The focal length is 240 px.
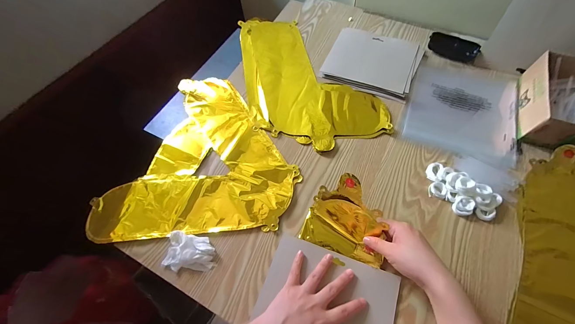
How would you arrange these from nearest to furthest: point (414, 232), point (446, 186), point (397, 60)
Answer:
point (414, 232), point (446, 186), point (397, 60)

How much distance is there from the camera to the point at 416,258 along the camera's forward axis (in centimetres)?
31.5

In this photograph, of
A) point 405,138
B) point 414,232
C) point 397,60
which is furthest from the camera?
point 397,60

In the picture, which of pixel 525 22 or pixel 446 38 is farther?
pixel 446 38

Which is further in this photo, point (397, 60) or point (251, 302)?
point (397, 60)

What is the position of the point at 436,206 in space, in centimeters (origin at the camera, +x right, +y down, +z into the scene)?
(26.2, 7.9, 43.0)

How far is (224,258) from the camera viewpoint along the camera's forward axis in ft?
1.329

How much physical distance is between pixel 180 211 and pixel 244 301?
0.197 metres

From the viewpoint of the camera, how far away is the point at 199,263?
39.9 cm

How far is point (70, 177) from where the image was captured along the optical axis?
0.841m

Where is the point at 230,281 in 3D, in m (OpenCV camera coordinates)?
(-0.091, 0.190, 0.389)

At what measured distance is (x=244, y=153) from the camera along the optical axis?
0.493m

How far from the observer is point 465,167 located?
456 mm

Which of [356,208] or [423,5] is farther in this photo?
[423,5]

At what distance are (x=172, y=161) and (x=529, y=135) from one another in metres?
0.694

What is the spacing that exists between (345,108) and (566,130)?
38.3cm

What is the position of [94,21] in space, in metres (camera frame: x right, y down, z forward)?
(-0.603, -0.438, 0.761)

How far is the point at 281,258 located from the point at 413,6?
718mm

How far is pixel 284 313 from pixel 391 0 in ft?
2.590

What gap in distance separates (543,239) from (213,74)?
0.769m

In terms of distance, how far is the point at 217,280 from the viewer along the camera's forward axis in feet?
1.280

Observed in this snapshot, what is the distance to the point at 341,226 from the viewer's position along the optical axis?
408mm

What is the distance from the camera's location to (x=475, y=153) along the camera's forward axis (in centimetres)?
47.0
